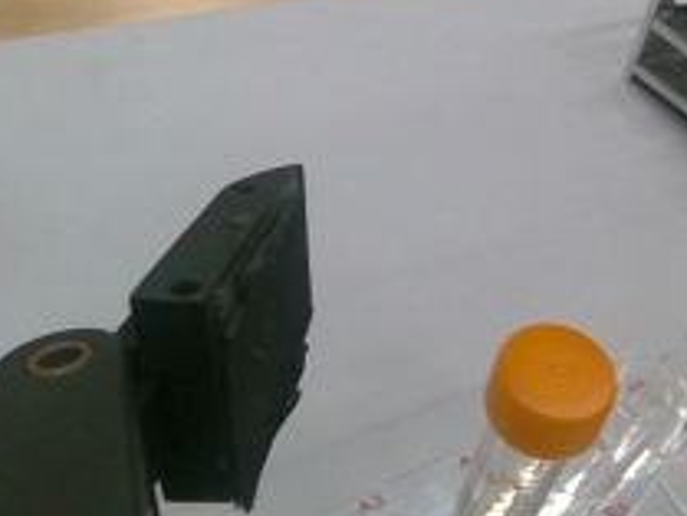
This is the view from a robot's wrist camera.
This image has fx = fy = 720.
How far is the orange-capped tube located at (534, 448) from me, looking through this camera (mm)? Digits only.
116

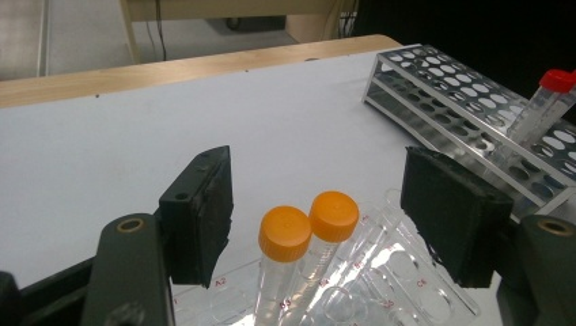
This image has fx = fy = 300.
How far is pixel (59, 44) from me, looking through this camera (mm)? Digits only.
1809

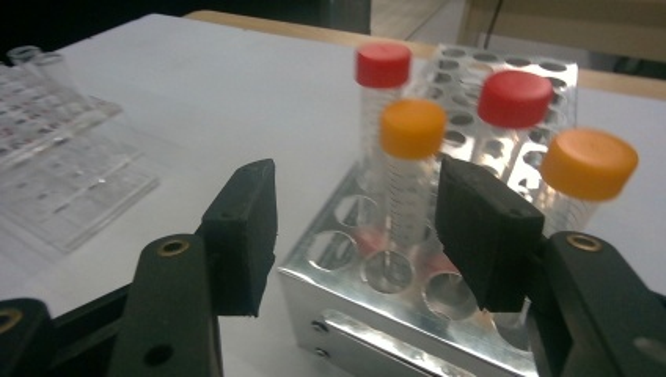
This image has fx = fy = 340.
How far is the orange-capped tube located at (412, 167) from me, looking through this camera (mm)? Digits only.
111

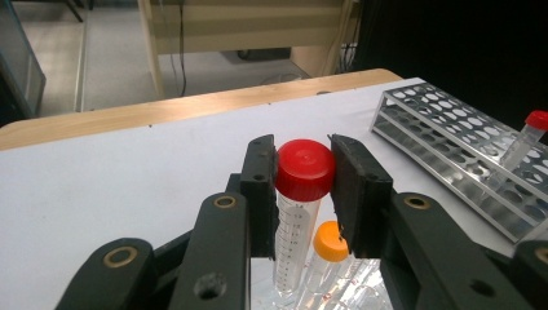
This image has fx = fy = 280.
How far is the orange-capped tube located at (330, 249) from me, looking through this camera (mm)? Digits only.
150

